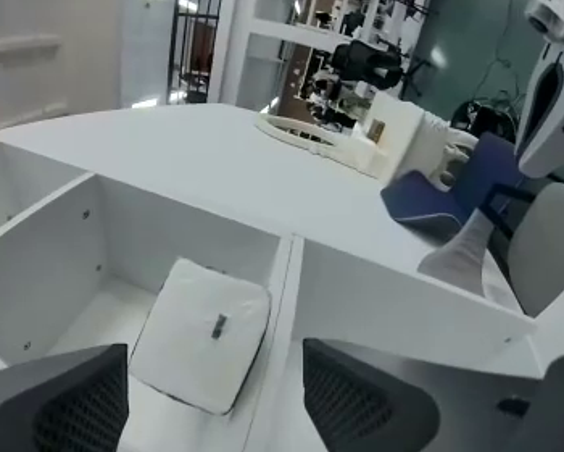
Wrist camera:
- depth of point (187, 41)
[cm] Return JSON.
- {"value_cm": 331}
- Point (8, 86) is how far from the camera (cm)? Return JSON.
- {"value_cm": 199}
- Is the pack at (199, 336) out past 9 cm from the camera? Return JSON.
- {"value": true}
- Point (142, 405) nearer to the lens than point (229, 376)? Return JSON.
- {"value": false}
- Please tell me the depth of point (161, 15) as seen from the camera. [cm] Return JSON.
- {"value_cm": 327}
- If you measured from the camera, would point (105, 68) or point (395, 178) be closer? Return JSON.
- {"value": "point (395, 178)"}
